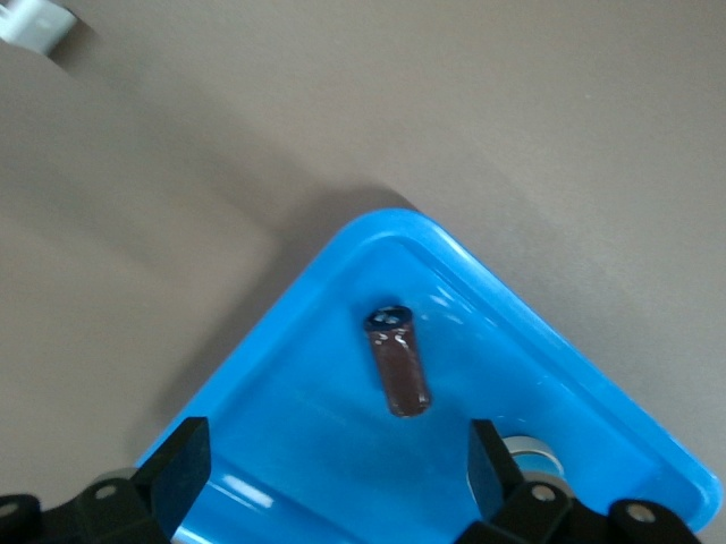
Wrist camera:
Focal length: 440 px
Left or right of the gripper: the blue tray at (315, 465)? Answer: left
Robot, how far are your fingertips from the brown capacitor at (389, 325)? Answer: 9.0 centimetres
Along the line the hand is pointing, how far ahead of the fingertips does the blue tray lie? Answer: 13.4 centimetres
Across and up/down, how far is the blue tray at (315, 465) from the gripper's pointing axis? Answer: 2.5 centimetres to the left and 8.1 centimetres down
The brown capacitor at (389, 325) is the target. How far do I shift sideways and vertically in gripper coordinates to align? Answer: 2.3 centimetres to the right and 2.8 centimetres up
